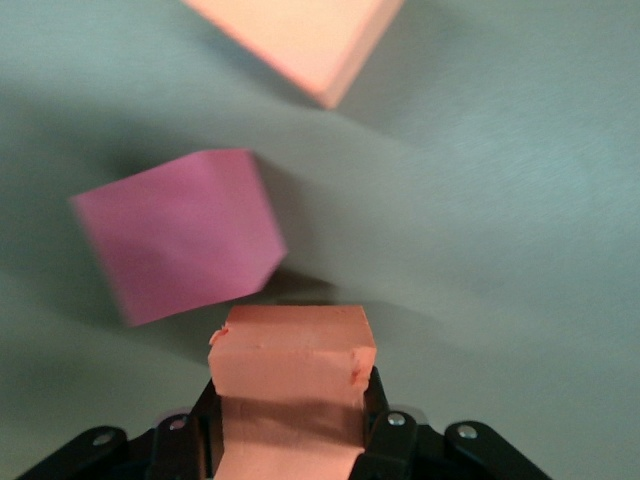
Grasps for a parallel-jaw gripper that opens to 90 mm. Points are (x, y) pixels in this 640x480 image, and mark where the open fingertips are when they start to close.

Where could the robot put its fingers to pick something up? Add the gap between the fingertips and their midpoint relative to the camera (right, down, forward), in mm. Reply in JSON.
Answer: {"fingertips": [[183, 143], [208, 310]], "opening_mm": 82, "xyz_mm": [-60, -5, 185]}

